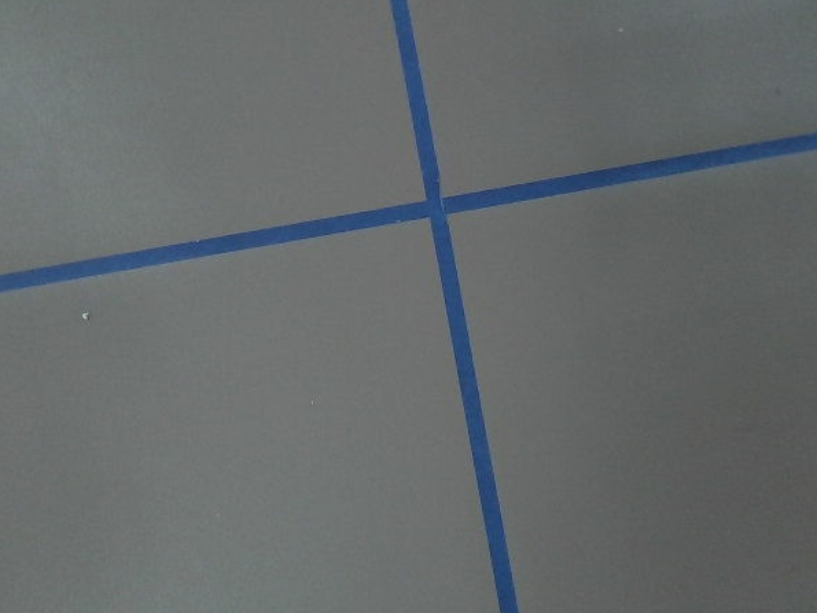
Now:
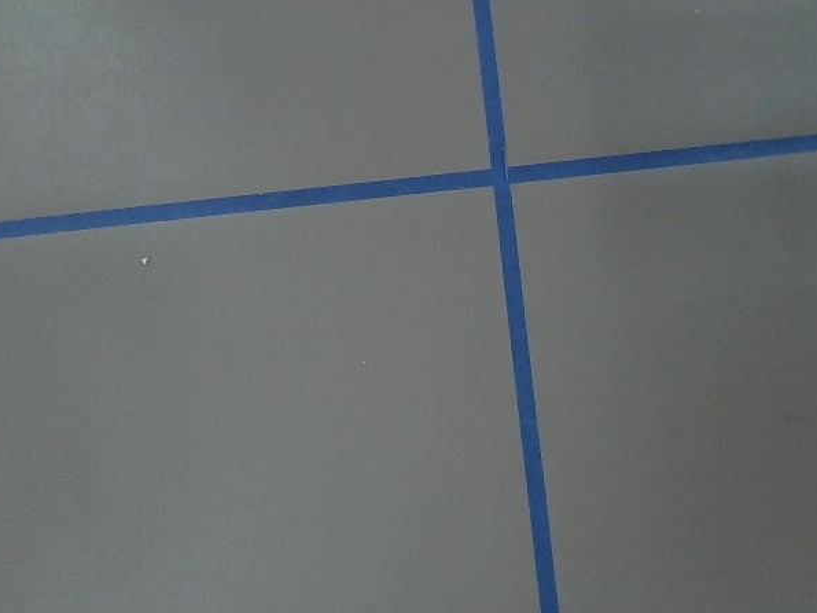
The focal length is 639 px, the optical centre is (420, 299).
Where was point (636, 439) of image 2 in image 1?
[588, 460]
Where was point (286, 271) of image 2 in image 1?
[228, 317]
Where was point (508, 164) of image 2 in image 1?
[443, 194]
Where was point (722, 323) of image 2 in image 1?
[666, 339]
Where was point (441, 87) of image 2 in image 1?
[371, 122]
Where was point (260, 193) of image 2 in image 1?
[197, 240]
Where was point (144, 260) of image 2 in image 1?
[85, 315]
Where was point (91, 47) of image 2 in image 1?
[18, 104]
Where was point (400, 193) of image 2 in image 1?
[337, 230]
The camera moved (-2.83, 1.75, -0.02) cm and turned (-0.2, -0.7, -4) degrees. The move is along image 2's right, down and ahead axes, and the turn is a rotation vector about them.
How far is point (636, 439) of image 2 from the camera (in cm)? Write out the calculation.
Match in image 1: (588, 460)
Lens distortion: small
Without the rotation = (588, 460) rotated by (0.2, 0.7, 4) degrees = (585, 470)
Shift in x = 585 - 636 = -51 px
Pixels from centre = 585 - 420 = 165 px
Depth = (focal length * move right - pixels from centre * move ahead) / shift = (639 * (-2.83) - 165 * (-0.02)) / (-51) = (-1808.37 - (-3.3)) / (-51) = -1805.07 / (-51) = 35.4 cm
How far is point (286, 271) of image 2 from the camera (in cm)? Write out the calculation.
Match in image 1: (228, 317)
Lens distortion: small
Without the rotation = (228, 317) rotated by (0.2, 0.7, 4) degrees = (236, 302)
Shift in x = 236 - 286 = -50 px
Pixels from centre = 236 - 420 = -184 px
Depth = (focal length * move right - pixels from centre * move ahead) / shift = (639 * (-2.83) - (-184) * (-0.02)) / (-50) = (-1808.37 - 3.68) / (-50) = -1812.05 / (-50) = 36.2 cm
